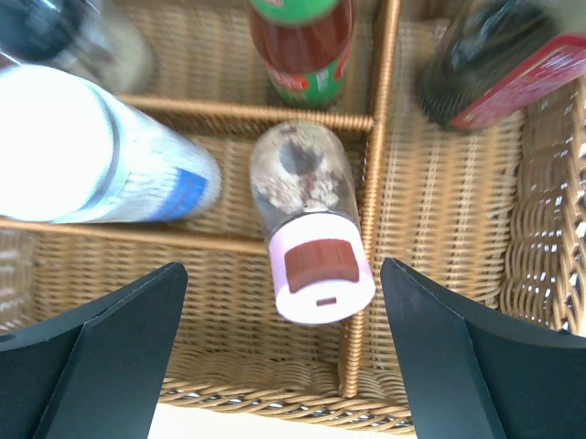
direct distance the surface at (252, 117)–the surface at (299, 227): 9.2cm
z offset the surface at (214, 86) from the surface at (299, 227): 10.8cm
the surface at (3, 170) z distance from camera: 13.1cm
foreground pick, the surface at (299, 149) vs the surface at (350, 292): the surface at (350, 292)
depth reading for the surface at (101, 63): 22.1cm
